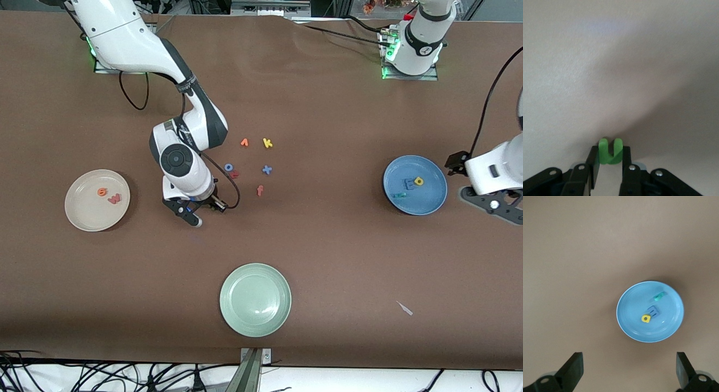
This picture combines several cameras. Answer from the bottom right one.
Only counting the approach direction, the blue plate at (630, 314) is forward of the fingertip plane by 318 mm.
